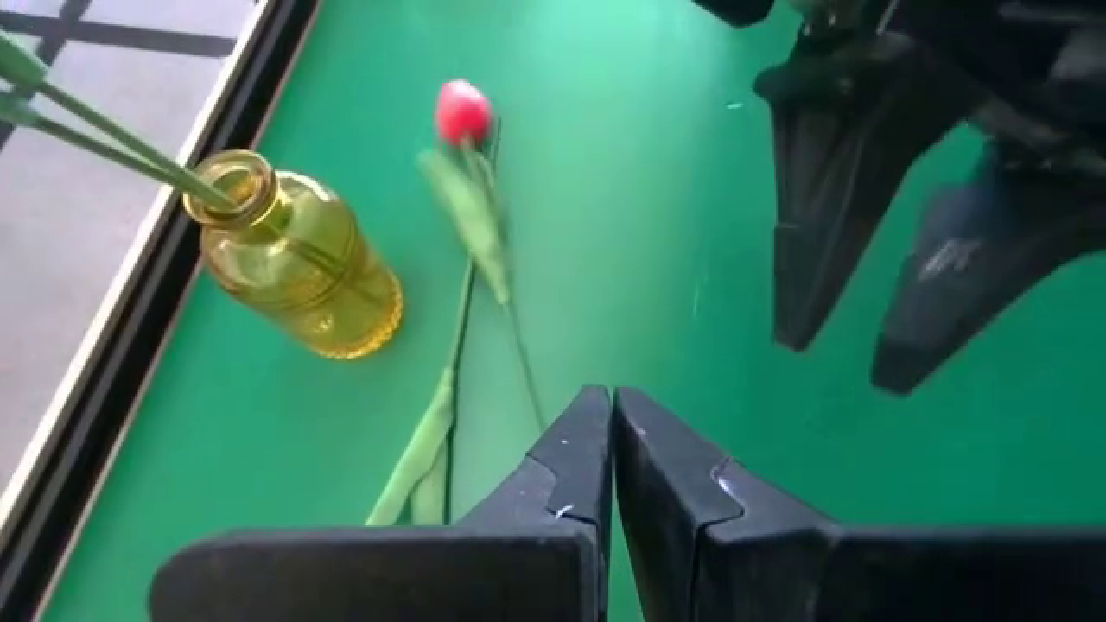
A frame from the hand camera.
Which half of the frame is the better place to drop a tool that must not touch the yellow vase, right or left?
Right
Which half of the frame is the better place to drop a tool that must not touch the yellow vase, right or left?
Right
